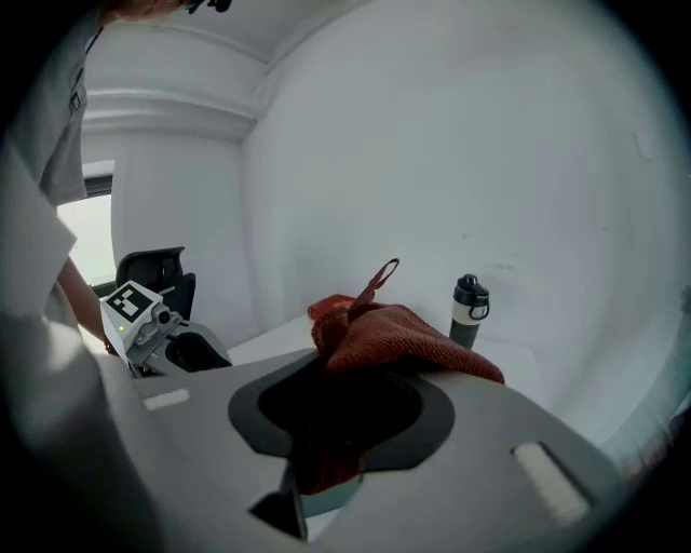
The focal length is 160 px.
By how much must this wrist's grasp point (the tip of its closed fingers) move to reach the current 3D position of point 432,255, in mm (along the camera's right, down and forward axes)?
(289, -106, 387)

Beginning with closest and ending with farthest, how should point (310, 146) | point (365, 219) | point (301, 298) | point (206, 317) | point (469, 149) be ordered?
point (469, 149) < point (365, 219) < point (310, 146) < point (301, 298) < point (206, 317)

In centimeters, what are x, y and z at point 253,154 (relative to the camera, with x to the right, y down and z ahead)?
(-73.1, -92.2, 102.1)

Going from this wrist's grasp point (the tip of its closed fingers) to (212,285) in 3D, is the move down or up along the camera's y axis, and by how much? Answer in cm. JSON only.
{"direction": "down", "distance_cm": 6.3}

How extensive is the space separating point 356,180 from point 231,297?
1374 millimetres

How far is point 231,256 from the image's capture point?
125.5 centimetres

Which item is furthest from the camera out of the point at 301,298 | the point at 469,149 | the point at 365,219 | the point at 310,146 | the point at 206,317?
the point at 206,317

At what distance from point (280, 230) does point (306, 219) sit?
0.256 meters

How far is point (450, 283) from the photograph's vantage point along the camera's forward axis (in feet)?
1.552

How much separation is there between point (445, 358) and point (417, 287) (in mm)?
509

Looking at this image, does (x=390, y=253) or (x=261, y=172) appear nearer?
(x=390, y=253)

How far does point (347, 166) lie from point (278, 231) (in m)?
0.592

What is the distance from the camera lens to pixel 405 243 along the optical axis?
1.770ft

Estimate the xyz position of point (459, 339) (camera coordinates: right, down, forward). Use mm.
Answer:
(301, 180, 363)

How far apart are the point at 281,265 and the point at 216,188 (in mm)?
987

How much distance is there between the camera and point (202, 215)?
1.061 metres

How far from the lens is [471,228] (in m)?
0.407

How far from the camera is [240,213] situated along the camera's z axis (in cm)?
128.8

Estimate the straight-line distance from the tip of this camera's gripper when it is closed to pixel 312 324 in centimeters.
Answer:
53.3

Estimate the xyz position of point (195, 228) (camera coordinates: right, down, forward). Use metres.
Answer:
(-1.227, -0.355, 1.033)

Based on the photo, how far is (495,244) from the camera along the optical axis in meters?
0.373

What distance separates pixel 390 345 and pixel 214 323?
162.0 cm

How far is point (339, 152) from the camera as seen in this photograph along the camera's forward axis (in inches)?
23.88

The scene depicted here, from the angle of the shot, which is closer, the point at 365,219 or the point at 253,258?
the point at 365,219

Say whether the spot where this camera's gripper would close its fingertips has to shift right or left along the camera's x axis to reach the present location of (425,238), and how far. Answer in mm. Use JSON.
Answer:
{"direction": "right", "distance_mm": 269}

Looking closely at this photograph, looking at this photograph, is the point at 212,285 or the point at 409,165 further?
the point at 212,285

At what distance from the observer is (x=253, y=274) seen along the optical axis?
1323mm
